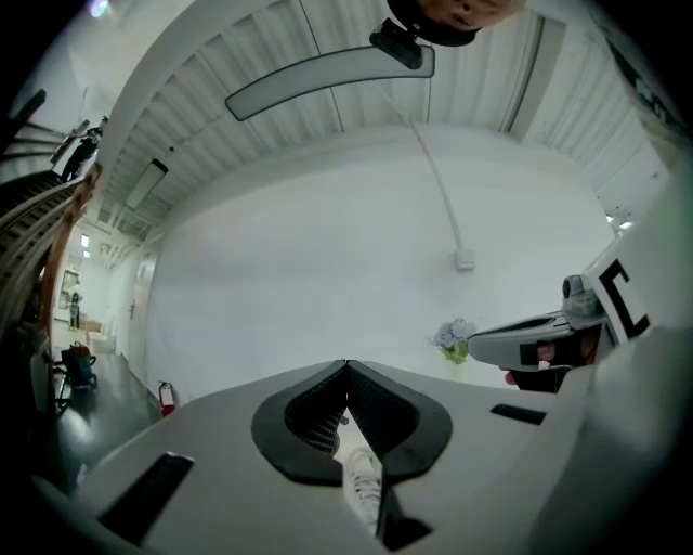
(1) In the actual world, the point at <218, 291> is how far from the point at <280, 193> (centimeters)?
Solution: 80.8
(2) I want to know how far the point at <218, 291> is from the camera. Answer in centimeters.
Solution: 95.1
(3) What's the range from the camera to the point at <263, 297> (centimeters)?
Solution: 84.9
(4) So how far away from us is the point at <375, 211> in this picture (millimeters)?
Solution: 824
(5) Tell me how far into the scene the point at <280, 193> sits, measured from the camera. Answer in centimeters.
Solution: 104.0
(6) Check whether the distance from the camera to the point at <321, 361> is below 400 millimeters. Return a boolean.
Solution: false
